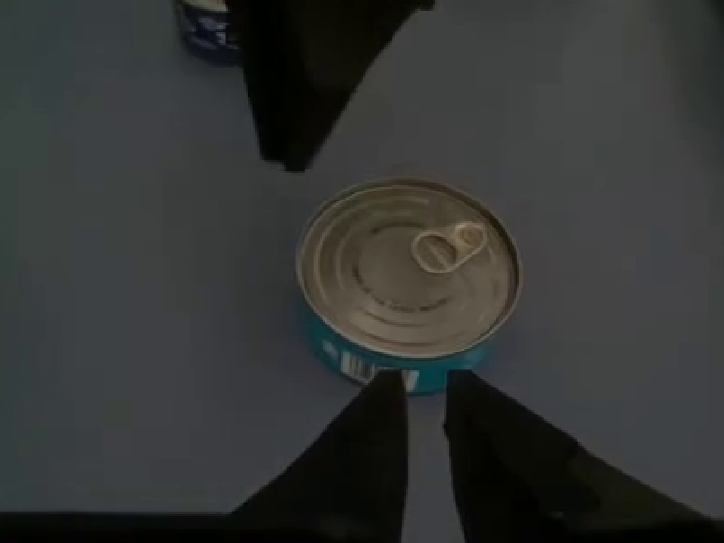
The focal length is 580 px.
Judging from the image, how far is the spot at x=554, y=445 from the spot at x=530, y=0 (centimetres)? 40.3 cm
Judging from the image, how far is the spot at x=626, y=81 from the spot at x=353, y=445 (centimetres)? 35.4 cm
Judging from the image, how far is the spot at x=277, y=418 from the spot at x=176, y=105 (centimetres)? 19.2 cm
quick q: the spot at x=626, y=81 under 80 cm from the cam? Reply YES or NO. YES
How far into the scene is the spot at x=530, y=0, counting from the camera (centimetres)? 40.6 cm
